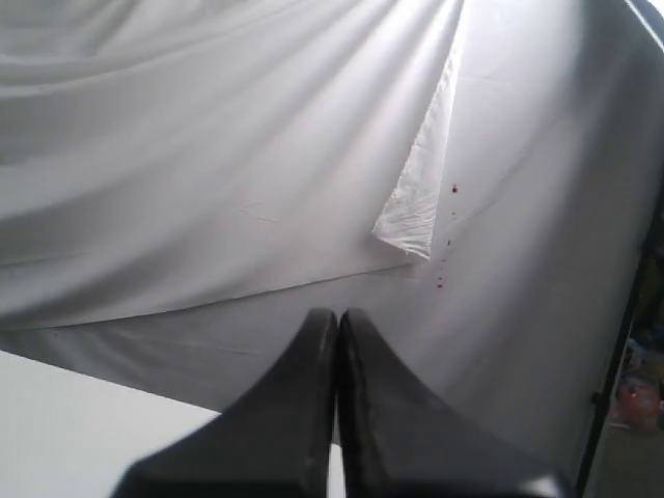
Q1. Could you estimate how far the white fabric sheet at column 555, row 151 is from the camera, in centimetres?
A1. 118.5 cm

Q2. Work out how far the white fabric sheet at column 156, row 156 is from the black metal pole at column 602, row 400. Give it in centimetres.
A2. 125.4 cm

